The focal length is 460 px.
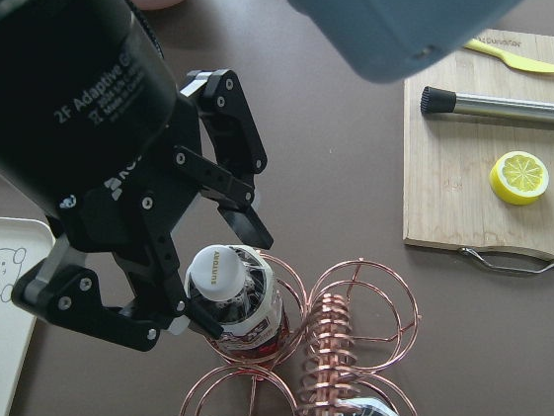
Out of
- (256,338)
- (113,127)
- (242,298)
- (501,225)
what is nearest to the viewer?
(113,127)

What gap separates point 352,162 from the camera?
55.4 centimetres

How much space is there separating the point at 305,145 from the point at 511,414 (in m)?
0.360

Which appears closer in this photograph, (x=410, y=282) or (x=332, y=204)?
(x=410, y=282)

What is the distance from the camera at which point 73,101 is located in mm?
154

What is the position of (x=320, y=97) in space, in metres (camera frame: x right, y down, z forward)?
(0.056, -0.143, 0.597)

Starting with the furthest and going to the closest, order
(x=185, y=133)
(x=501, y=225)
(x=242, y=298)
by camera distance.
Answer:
1. (x=501, y=225)
2. (x=242, y=298)
3. (x=185, y=133)

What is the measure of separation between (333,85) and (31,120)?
1.634 ft

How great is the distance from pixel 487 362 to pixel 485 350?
0.012 m

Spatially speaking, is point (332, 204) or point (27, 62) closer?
point (27, 62)

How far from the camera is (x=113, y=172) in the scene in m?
0.177

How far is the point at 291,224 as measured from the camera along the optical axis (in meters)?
0.517

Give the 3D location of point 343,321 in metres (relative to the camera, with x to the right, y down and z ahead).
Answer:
(0.049, 0.085, 0.340)

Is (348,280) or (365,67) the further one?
(348,280)

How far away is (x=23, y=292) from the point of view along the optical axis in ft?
0.626

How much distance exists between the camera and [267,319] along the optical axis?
1.128ft

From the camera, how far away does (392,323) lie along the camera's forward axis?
46.8cm

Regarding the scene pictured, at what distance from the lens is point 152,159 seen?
0.210 m

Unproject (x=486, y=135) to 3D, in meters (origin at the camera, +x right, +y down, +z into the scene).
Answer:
(0.258, -0.089, 0.561)

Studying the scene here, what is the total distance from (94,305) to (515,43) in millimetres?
653

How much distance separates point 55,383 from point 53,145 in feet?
1.206

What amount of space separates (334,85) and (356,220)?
196 mm

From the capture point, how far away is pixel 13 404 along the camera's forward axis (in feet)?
1.425
